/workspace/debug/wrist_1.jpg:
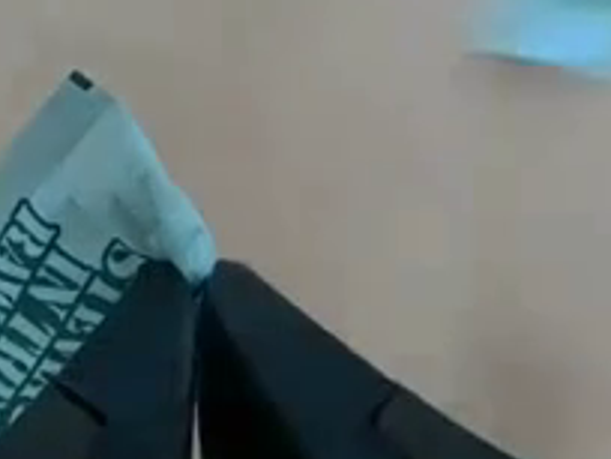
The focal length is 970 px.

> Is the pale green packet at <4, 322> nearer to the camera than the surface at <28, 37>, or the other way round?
the pale green packet at <4, 322>
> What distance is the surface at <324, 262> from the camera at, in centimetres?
~21.6 cm
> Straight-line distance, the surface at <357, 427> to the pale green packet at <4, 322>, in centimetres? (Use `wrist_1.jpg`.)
~5.6 cm
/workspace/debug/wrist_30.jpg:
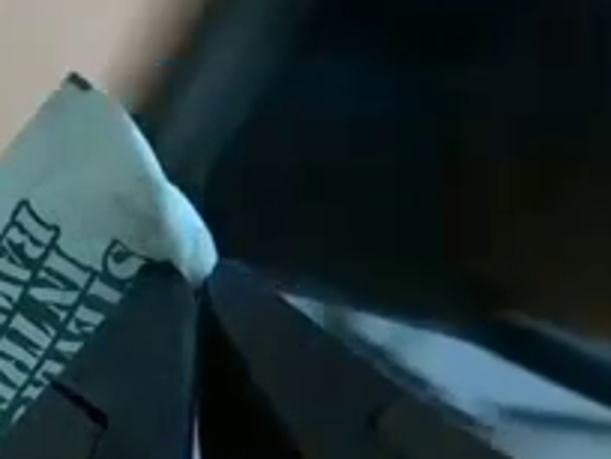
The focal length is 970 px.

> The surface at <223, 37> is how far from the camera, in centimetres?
~27.2 cm
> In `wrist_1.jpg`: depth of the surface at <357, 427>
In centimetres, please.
~7.2 cm
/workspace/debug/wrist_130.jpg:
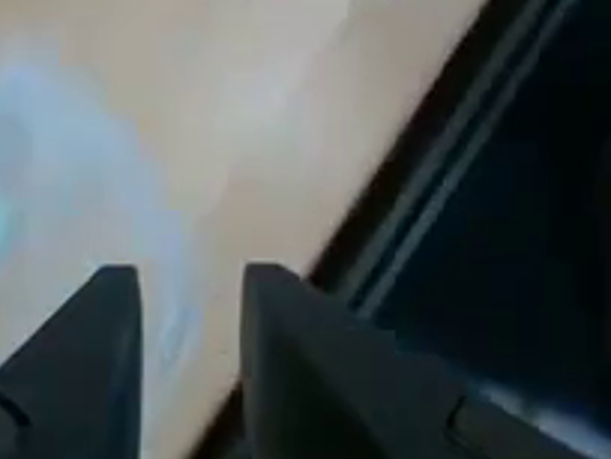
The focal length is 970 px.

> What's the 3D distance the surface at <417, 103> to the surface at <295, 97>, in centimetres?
~5.1 cm
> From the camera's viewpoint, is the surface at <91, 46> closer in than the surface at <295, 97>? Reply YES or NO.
YES
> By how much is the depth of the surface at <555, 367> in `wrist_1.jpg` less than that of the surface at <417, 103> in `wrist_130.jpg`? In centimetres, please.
7.7 cm
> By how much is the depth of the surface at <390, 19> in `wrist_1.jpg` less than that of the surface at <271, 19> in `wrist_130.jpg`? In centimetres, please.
3.7 cm
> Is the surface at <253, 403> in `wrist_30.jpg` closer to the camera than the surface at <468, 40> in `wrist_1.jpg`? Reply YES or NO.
YES
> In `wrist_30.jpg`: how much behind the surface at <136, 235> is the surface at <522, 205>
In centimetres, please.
~26.9 cm
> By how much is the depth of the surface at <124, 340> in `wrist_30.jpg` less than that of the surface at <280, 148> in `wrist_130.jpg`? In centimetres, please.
19.3 cm
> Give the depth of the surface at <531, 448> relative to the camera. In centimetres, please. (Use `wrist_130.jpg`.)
~7.2 cm
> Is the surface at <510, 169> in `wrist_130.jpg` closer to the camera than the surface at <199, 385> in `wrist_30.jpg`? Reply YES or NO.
NO
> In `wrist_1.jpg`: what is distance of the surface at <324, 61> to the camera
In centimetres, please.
~21.6 cm
